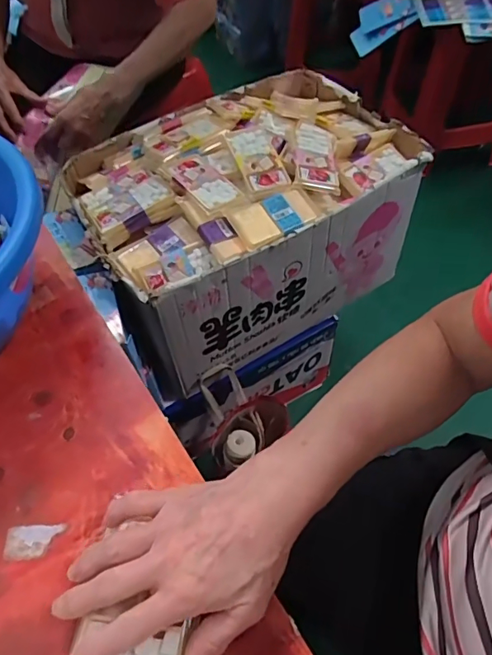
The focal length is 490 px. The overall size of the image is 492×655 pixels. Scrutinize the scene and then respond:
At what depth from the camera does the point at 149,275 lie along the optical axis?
0.701 metres

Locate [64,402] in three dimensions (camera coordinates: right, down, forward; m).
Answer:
(-0.160, 0.066, 0.430)

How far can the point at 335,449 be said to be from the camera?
33.7cm

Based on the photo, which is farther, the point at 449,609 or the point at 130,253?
the point at 130,253

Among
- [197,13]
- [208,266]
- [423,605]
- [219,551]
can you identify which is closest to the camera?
[219,551]

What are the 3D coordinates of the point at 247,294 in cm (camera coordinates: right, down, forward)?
(0.2, -5.1, 76.0)

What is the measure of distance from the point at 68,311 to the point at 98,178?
41.8 cm

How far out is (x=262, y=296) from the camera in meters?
0.784

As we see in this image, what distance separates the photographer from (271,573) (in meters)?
0.306

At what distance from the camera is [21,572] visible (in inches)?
13.82

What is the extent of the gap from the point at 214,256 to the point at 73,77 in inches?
24.60

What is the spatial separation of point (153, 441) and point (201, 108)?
695mm

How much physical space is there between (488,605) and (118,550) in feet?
0.819

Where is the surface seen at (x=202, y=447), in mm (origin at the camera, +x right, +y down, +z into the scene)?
(-93, 259, 1047)

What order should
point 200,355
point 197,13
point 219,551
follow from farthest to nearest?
point 197,13 → point 200,355 → point 219,551

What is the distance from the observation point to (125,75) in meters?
0.880

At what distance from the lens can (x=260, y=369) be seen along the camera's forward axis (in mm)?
967

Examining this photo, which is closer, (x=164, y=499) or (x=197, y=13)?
(x=164, y=499)

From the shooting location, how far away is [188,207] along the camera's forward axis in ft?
2.393

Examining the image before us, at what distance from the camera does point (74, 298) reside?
0.502 metres

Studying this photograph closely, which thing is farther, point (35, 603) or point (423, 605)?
point (423, 605)

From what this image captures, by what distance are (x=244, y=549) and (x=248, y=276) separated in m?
0.472

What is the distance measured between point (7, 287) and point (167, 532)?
0.792ft
